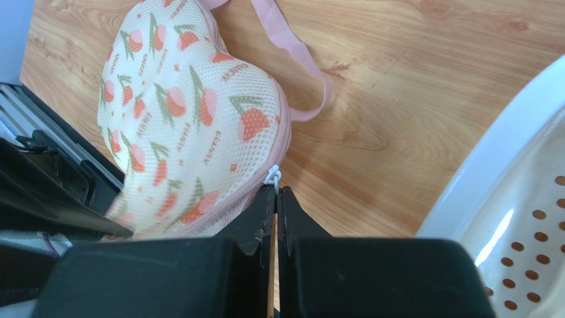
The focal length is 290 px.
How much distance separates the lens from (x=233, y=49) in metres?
0.273

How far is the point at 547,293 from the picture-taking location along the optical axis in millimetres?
155

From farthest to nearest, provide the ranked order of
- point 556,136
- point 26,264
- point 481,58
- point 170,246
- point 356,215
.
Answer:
point 356,215 > point 481,58 > point 556,136 > point 26,264 > point 170,246

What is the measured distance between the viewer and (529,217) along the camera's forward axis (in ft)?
0.520

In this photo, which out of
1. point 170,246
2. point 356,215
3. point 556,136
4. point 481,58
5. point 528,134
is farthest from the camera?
point 356,215

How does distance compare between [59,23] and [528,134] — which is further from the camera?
[59,23]

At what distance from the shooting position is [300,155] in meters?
0.236

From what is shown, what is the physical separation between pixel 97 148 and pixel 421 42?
0.410m

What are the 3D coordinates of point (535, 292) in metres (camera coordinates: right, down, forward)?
(0.143, 0.075, 0.157)

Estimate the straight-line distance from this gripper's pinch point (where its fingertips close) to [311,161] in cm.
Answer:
8.7

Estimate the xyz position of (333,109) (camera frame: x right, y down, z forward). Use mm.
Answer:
(43, -38, 222)

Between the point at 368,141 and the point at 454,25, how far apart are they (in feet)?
0.301

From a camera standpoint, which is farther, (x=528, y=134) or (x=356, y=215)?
(x=356, y=215)

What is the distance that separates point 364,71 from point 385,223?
112 mm

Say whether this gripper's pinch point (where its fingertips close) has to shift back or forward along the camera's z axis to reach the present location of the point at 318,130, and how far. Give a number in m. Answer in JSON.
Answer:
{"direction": "forward", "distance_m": 0.079}

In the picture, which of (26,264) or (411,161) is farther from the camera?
(411,161)

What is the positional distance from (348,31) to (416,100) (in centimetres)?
7.4

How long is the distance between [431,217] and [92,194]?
16.79 inches

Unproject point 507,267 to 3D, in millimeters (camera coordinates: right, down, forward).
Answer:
(133, 64, 163)

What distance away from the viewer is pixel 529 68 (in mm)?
163

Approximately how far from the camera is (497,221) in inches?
6.51

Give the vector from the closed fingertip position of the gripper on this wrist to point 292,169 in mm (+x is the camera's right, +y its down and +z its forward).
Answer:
(12, -8, 90)

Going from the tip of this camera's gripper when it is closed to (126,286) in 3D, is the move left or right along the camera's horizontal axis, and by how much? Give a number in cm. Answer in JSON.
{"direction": "left", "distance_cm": 1.6}

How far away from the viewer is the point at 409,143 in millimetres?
194

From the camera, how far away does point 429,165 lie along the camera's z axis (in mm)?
188

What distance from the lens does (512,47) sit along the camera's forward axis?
16.7 cm

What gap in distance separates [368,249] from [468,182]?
0.092 m
